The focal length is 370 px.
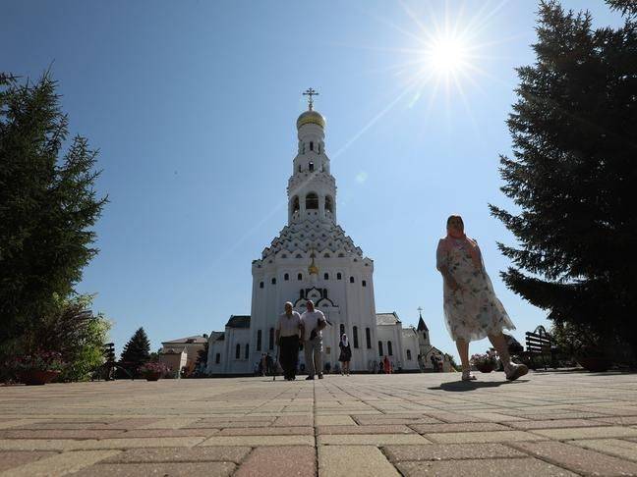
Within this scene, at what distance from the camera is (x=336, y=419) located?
7.63 feet

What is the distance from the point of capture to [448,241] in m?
6.78

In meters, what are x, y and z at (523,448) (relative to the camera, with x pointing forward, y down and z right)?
(1.44, 0.82, 0.80)

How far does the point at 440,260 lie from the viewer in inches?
264

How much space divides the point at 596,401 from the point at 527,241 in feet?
40.1

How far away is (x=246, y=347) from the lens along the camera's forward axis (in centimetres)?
4891

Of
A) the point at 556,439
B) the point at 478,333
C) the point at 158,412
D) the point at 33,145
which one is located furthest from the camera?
the point at 33,145

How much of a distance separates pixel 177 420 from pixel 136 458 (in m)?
1.11

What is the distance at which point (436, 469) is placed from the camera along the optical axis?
1.19 meters

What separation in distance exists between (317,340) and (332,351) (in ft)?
104

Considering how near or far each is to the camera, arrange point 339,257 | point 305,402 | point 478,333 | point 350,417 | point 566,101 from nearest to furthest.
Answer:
point 350,417 → point 305,402 → point 478,333 → point 566,101 → point 339,257

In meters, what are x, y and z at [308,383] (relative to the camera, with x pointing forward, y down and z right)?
(8.83, 3.48, -0.25)

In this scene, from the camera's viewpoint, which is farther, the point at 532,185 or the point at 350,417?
the point at 532,185

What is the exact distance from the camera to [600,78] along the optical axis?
12867 mm

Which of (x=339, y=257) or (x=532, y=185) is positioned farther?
(x=339, y=257)

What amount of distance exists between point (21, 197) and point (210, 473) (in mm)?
10512

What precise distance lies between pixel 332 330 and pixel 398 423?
137ft

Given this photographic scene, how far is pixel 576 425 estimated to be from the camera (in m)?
1.88

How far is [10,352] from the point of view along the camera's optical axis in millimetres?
9617

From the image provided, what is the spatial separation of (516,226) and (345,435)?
14.5 m

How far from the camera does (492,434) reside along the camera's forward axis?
172cm

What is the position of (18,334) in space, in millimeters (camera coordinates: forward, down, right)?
(9328, 2434, -7626)

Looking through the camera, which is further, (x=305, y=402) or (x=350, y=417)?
(x=305, y=402)
